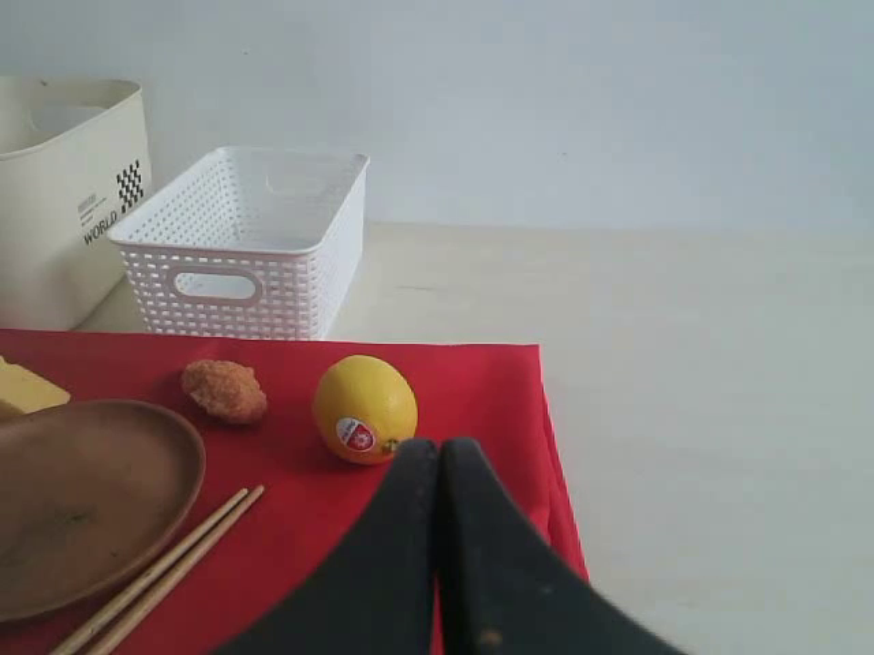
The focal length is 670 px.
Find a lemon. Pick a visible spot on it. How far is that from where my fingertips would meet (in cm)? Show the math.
Where the fingertips would meet: pixel (442, 489), depth ~ 12.0 cm
Lemon: pixel (363, 410), depth ~ 36.3 cm
Forward = object depth - fingertip depth = 36.3 - 12.0 = 24.3 cm
Right of the fingertips ~ -3.9 cm
Down from the fingertips ~ 2.6 cm
Straight-line distance = sqrt(forward**2 + right**2 + down**2) = sqrt(24.3**2 + (-3.9)**2 + 2.6**2) = 24.7 cm
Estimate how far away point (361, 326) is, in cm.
52.5
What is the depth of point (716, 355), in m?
0.499
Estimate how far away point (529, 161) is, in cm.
66.3
